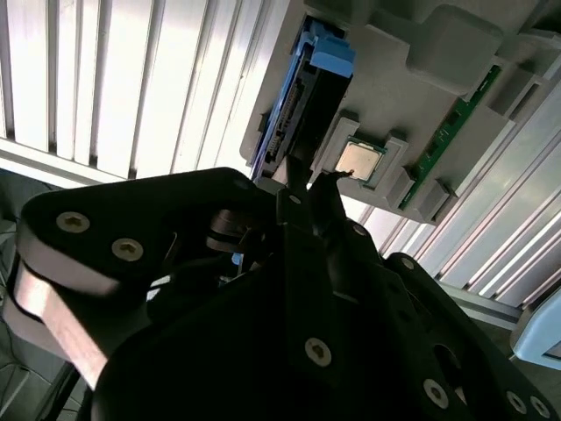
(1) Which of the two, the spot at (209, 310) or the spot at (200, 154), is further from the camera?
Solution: the spot at (200, 154)
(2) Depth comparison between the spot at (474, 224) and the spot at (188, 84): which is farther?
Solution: the spot at (474, 224)
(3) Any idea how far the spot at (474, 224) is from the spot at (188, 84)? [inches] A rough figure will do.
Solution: about 12 inches
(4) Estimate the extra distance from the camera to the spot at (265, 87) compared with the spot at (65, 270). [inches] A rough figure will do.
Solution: about 9 inches
